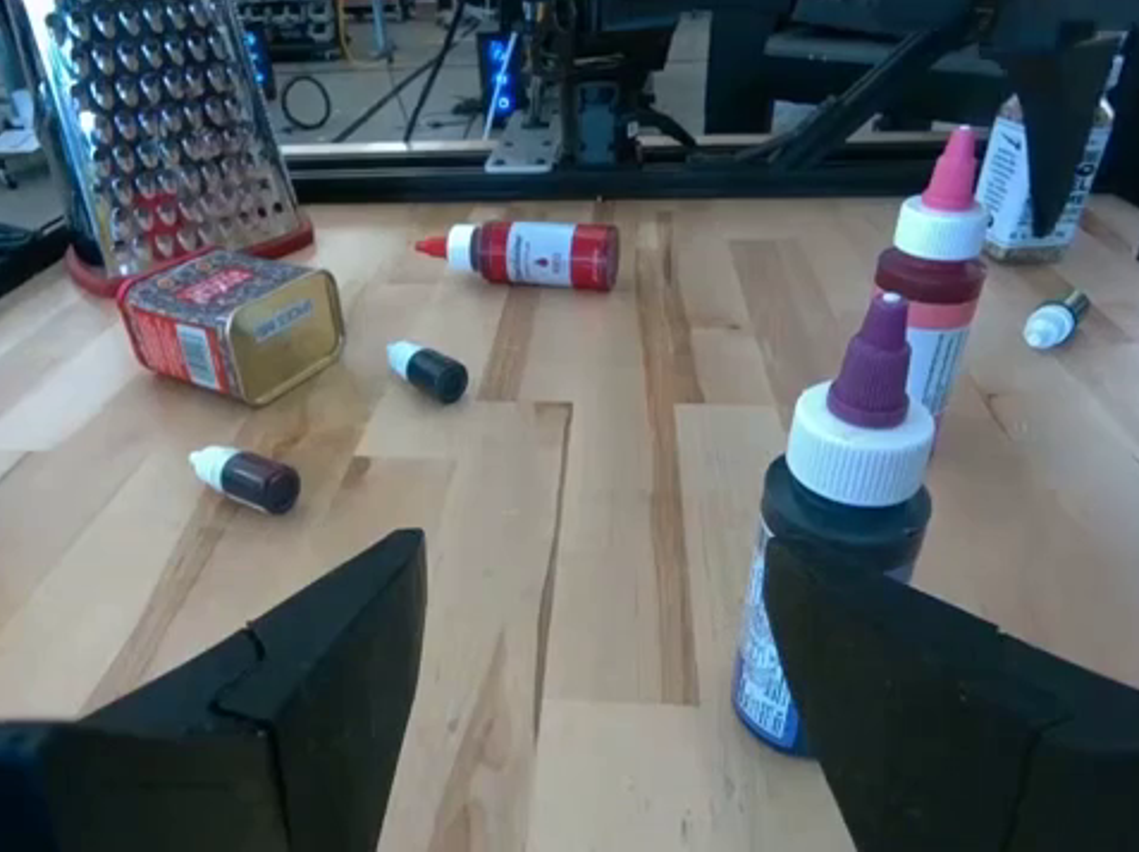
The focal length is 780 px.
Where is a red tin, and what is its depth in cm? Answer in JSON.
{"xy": [225, 320], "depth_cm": 32.9}
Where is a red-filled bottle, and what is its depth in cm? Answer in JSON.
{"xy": [930, 263], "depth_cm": 25.6}
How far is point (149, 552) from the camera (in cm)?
27.5
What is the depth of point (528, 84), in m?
0.566
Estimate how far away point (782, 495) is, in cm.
16.5
